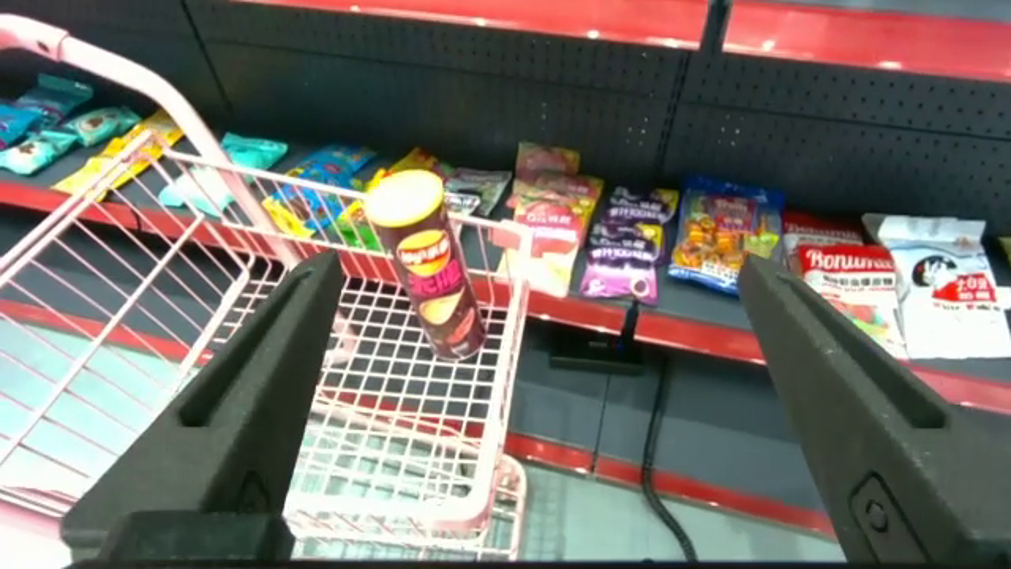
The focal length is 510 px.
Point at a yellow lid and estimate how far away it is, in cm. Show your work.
Position in the image: (405, 196)
Opposite edges: (364, 211), (441, 186)
Size in the image = sqrt((441 - 364)**2 + (211 - 186)**2) = 81 px
True size ~ 6.7 cm
Distance from the camera = focal length * true size / size in the image = 510 * 6.7 / 81 = 42.2 cm
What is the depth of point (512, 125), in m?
0.887
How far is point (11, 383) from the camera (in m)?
1.312
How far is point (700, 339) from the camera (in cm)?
72.3
